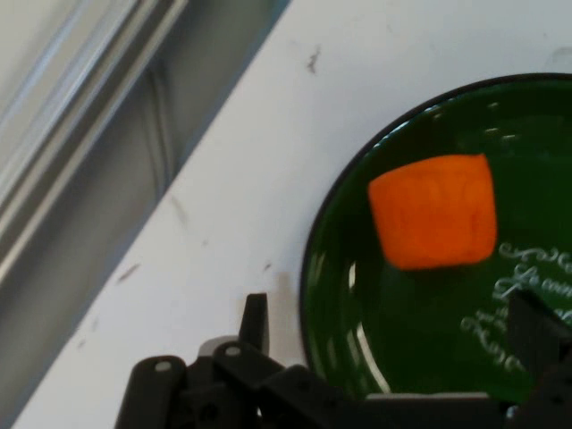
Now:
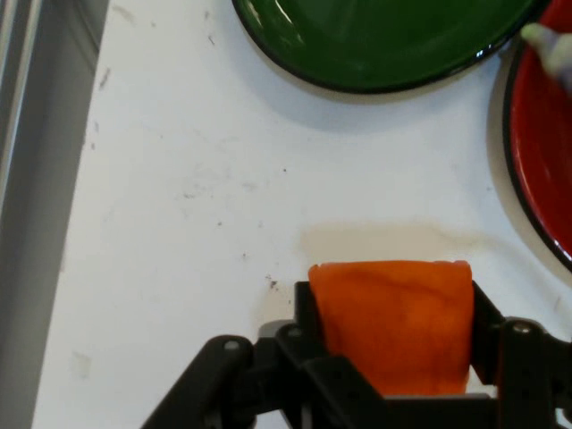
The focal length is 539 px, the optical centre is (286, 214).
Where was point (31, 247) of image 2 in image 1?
[6, 329]
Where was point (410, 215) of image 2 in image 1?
out of view
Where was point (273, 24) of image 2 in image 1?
[341, 337]
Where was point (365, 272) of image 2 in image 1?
out of view
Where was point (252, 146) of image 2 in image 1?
out of view
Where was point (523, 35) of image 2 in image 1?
out of view
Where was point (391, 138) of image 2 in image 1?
out of view
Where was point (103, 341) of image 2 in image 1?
out of view
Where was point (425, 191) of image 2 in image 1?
out of view
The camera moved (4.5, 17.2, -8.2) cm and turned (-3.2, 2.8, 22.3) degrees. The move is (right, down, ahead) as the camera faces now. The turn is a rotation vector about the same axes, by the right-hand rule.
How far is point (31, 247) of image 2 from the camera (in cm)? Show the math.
Match in image 1: (6, 329)
Lens distortion: small
Without the rotation = (6, 329) rotated by (3.2, -2.8, -22.3) degrees = (37, 404)
Parallax in y = 404 - 247 = 157 px
Pixels from centre = 404 - 214 = 190 px
Depth = (focal length * move down - pixels from centre * move ahead) / parallax = (539 * 17.2 - 190 * (-8.2)) / 157 = (9270.8 - (-1558)) / 157 = 10828.8 / 157 = 69.0 cm
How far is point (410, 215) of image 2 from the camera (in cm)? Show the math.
Match in image 1: out of view, so can't triangulate
Depth by eye ~ 36.6 cm
